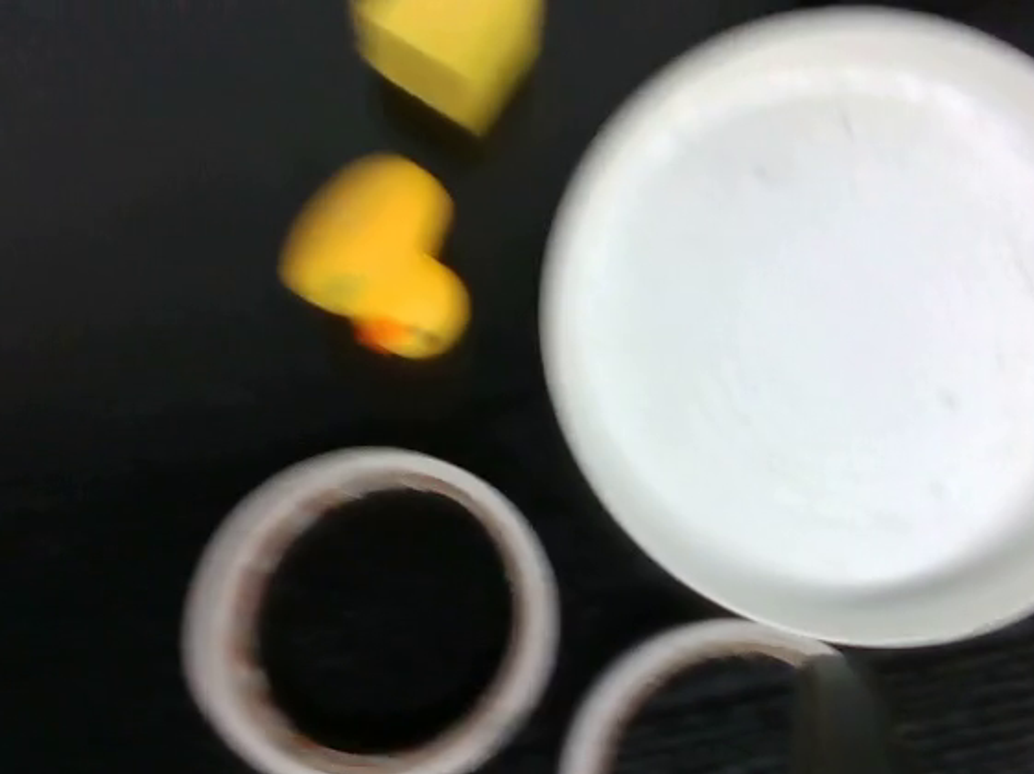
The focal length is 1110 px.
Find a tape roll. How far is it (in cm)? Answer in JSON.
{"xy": [218, 644], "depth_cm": 32.4}
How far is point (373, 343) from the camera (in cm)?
34.7
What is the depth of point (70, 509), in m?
0.33
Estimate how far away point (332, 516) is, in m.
0.34
